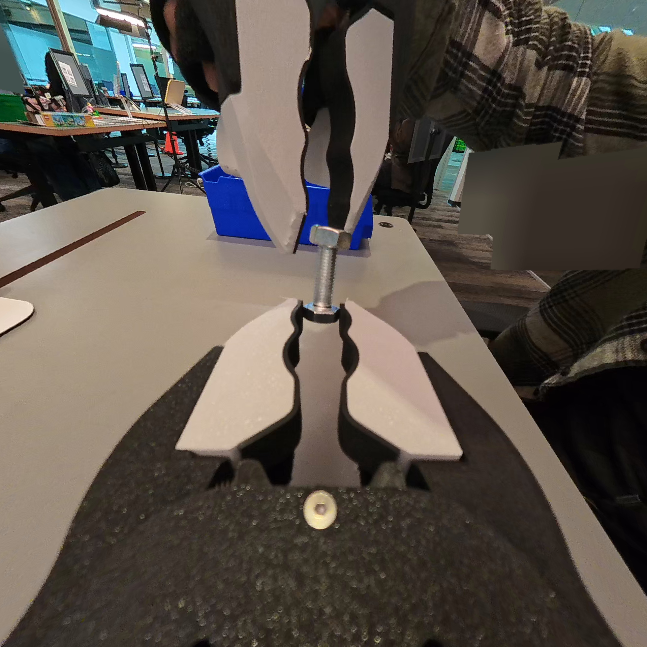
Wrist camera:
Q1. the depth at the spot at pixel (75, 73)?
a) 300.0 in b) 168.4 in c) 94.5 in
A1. c

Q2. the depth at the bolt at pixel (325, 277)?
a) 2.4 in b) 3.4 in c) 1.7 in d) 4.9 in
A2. d

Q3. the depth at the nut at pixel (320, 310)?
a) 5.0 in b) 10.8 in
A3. a

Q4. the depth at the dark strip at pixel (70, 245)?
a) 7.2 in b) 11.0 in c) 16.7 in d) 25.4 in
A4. c

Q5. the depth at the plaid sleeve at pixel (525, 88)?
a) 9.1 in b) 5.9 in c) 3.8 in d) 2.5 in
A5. a

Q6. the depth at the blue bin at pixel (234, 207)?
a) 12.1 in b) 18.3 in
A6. b

